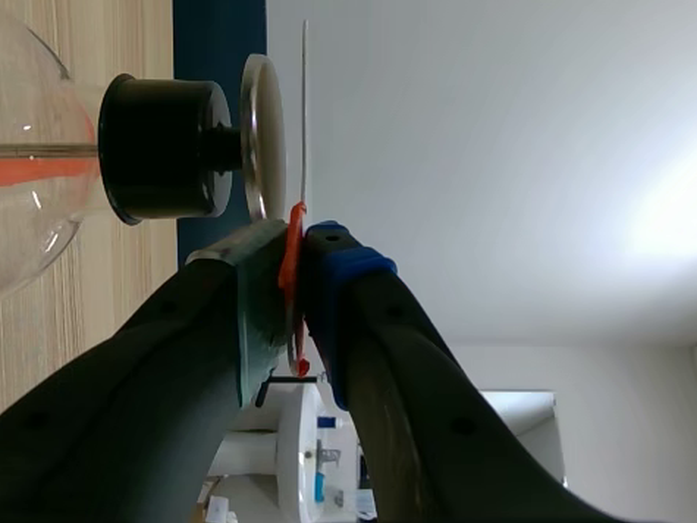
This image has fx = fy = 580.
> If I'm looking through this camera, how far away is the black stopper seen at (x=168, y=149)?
About 14 cm.
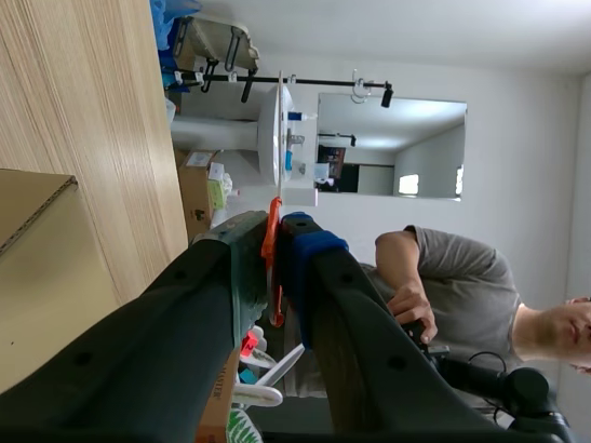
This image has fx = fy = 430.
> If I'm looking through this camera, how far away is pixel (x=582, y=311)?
About 87 cm.
